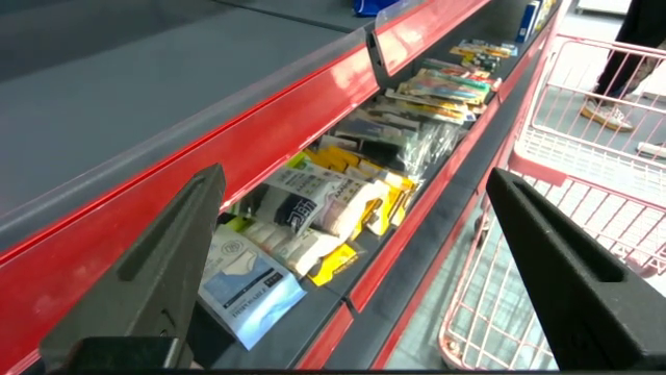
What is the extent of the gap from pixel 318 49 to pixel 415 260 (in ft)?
3.083

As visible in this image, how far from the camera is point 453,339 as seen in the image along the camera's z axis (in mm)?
937

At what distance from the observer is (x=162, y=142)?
0.168 meters

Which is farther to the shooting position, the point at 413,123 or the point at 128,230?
the point at 413,123

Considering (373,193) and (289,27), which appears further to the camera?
(373,193)

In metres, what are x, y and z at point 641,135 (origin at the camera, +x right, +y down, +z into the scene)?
(1.584, -0.297, 1.737)

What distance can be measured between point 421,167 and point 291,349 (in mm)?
462

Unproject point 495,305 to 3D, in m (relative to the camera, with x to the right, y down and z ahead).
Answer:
(0.515, 0.351, 1.071)

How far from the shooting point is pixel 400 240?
0.686 metres

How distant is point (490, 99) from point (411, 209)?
1.812 ft

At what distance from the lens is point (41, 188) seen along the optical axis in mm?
144

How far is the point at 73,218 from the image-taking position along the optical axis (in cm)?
14.2

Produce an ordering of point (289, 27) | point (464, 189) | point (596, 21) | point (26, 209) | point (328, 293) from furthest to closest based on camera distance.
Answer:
point (596, 21), point (464, 189), point (328, 293), point (289, 27), point (26, 209)

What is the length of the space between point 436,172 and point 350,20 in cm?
55.6

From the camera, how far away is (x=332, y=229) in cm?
62.4

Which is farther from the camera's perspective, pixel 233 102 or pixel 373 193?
pixel 373 193

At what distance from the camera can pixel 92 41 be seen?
0.284 m

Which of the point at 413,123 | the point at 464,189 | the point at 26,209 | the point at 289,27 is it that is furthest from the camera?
the point at 464,189

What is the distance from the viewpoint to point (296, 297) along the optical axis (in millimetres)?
549

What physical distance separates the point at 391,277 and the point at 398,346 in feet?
0.641

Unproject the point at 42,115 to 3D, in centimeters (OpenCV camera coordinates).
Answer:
(-16.1, -4.4, 18.9)

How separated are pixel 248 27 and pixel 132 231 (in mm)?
212

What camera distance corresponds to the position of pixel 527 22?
4.201 ft
